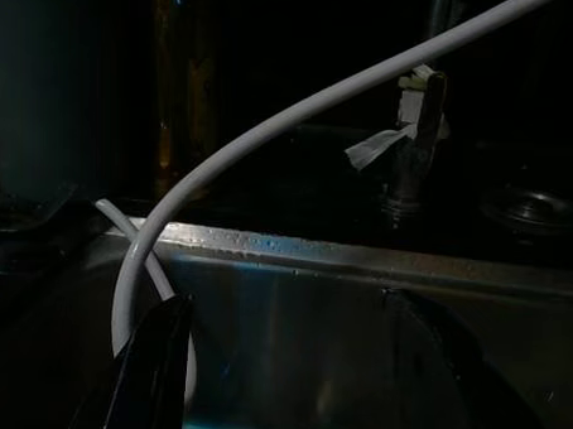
Question: Need depth of the surface at (258, 237) from the camera.
Options: 42.4 centimeters | 61.4 centimeters
Answer: 42.4 centimeters

Question: Does the camera see the surface at (343, 294) at a greater distance than the surface at (62, 14)?
Options: Yes | No
Answer: Yes

Question: Now find how far the surface at (258, 237) is from the surface at (158, 9).
Options: 7.2 centimeters | 11.8 centimeters | 4.4 centimeters | 19.2 centimeters
Answer: 19.2 centimeters

Question: whether the surface at (225, 353) is farther from the viewer than the surface at (63, 119)
Options: No | Yes
Answer: Yes

Question: What distance separates the surface at (63, 119) from the surface at (75, 141)?
Options: 2.0 centimeters | 9.1 centimeters | 4.3 centimeters
Answer: 2.0 centimeters

